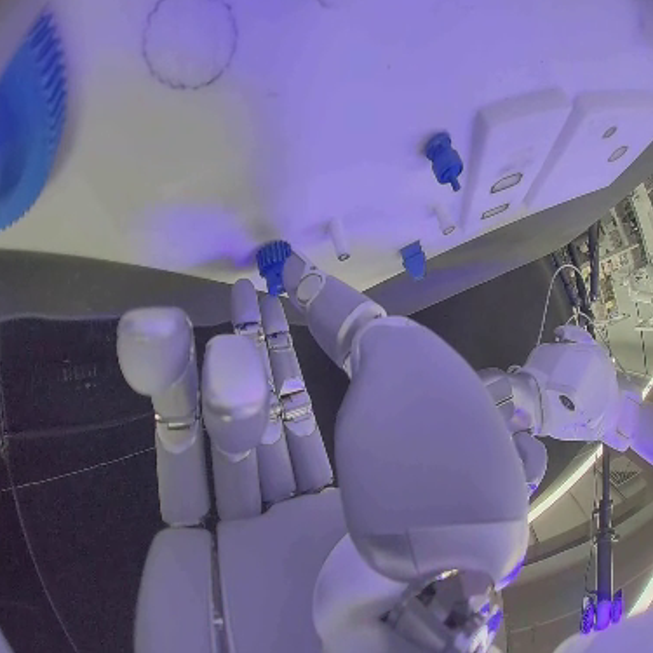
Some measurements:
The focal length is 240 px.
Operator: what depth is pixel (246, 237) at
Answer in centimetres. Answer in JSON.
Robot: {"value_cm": 12.0}
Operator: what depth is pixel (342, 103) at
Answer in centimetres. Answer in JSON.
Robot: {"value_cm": 6.8}
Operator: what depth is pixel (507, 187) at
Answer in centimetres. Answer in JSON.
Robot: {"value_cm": 12.1}
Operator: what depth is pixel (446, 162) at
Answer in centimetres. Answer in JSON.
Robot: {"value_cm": 8.8}
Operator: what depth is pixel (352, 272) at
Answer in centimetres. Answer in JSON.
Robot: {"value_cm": 21.5}
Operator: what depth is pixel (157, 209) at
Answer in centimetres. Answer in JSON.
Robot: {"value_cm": 7.8}
